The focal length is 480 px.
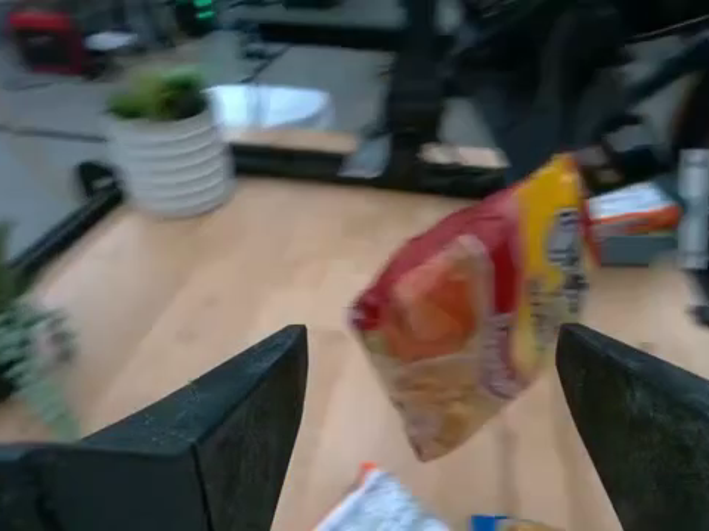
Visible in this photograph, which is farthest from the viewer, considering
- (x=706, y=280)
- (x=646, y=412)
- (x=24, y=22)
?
(x=24, y=22)

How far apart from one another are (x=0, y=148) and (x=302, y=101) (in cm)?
217.3

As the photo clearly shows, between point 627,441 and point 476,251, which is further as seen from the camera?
point 476,251

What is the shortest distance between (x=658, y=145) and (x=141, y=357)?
430 millimetres

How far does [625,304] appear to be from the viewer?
0.493 meters

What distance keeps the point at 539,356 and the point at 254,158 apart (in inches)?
24.26

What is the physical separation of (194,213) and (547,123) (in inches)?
20.78

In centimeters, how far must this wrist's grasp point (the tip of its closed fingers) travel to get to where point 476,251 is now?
5.9

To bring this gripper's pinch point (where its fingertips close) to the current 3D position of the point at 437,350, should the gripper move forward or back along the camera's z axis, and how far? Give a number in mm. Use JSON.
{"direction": "forward", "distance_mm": 58}

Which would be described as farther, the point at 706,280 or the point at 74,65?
the point at 74,65

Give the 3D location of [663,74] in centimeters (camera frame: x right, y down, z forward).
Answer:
(36.1, -22.3, 52.8)

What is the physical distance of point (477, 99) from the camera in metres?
0.203

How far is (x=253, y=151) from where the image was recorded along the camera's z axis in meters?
0.747

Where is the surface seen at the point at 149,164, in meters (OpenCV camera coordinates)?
(-0.238, -0.118, 0.579)

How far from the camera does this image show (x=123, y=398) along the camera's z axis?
408 millimetres

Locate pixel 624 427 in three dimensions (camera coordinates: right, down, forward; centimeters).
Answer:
(4.6, 2.8, 7.8)

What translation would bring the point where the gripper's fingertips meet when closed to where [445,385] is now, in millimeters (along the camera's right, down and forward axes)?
(15, 24, 67)

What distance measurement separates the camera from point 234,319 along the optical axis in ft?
1.583

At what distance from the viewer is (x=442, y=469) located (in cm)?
35.1

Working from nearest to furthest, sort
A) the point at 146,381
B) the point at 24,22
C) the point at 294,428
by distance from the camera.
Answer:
1. the point at 294,428
2. the point at 146,381
3. the point at 24,22

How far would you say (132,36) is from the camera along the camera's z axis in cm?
402.2

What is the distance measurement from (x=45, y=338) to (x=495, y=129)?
1.450 feet

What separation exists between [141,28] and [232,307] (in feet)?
14.757

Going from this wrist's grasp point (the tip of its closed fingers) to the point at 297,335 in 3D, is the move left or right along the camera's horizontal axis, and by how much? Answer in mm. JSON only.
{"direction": "left", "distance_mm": 30}

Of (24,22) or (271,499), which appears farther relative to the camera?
(24,22)

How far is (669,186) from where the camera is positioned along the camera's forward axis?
0.551 metres

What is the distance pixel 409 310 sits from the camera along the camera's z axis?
157 mm
